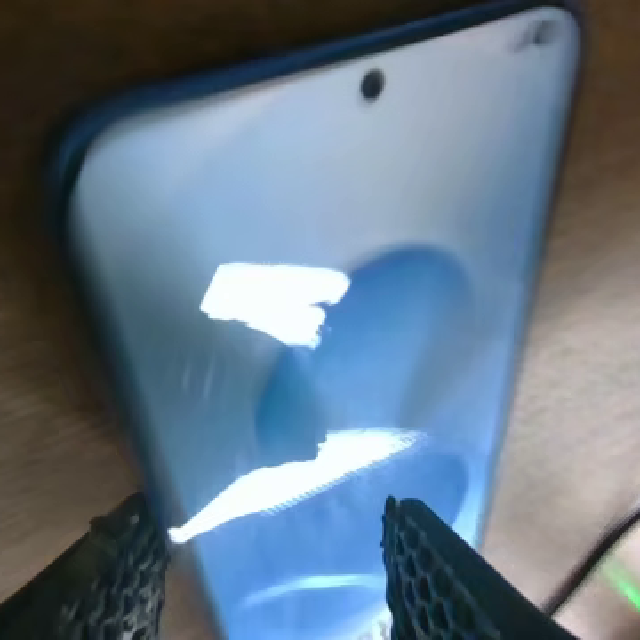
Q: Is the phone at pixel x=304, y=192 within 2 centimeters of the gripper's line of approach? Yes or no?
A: no
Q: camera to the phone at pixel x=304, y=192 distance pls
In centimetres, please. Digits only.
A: 7.3
